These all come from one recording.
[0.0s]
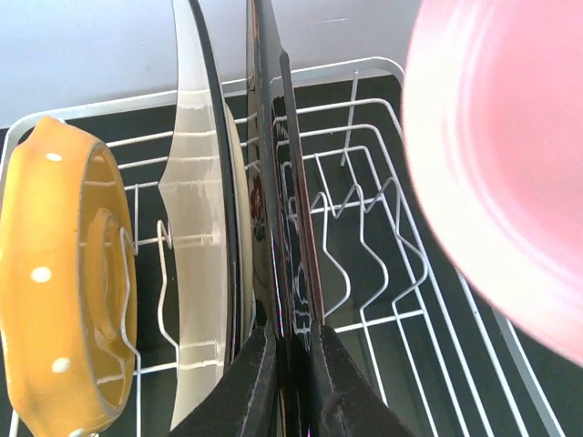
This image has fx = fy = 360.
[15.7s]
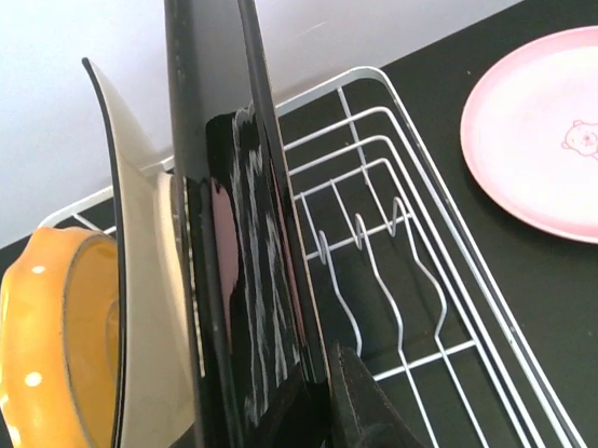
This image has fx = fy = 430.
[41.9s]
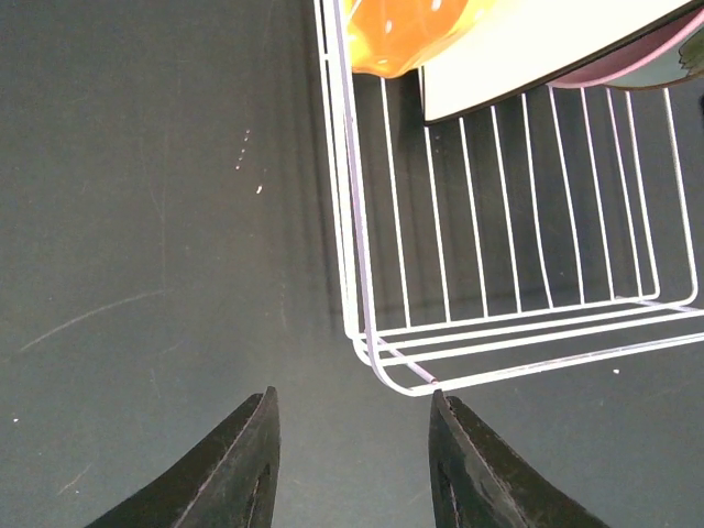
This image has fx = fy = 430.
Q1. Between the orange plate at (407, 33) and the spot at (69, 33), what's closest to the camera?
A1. the orange plate at (407, 33)

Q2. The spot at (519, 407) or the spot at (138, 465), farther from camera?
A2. the spot at (519, 407)

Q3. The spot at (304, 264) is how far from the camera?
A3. 29.9 cm

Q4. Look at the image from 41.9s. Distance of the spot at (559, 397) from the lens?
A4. 35.0 cm

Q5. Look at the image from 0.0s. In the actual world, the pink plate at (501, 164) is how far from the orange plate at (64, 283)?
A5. 18.3 cm

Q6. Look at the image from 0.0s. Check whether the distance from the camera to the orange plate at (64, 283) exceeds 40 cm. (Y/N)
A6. N

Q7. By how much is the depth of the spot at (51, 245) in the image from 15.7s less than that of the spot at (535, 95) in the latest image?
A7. 12.7 cm

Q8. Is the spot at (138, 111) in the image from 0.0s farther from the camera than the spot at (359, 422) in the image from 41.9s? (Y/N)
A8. Y

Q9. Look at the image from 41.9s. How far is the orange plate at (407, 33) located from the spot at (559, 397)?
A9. 29.6 cm

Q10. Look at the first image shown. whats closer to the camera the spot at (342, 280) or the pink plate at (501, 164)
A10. the pink plate at (501, 164)

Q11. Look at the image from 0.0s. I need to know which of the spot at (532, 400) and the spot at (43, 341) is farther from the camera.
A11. the spot at (532, 400)

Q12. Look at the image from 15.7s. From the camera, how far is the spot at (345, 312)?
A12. 34.9 cm

